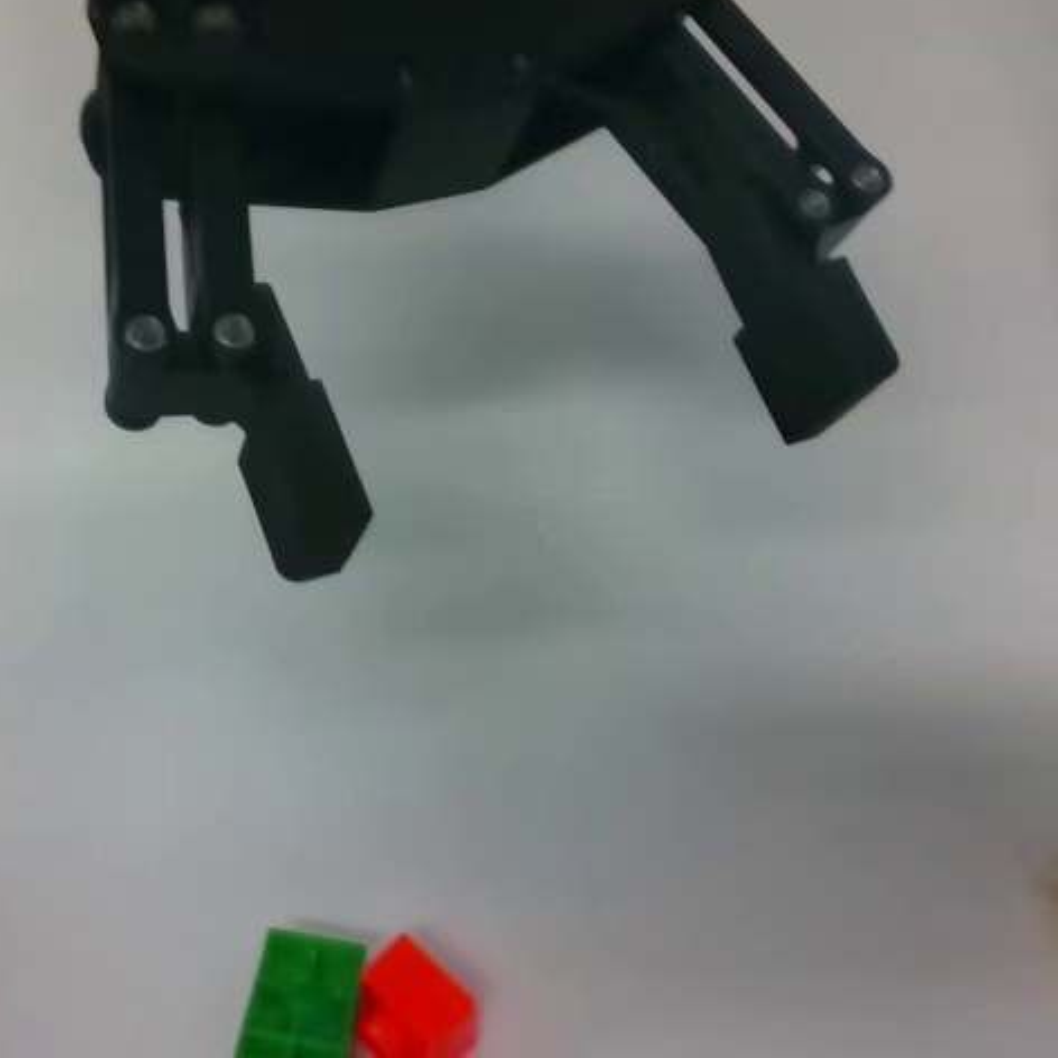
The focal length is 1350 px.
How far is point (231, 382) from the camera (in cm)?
16.8
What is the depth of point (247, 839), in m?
0.240
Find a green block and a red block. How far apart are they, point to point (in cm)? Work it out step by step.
Green block: at (303, 1003), depth ≈ 21.0 cm
Red block: at (418, 1014), depth ≈ 20.5 cm
Gap across the image ≈ 1.7 cm
Depth gap = 21.0 - 20.5 = 0.5 cm
Distance = √(gap across the image² + depth gap²) = √(1.7² + 0.5²) = 1.8 cm
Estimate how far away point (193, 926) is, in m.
0.229
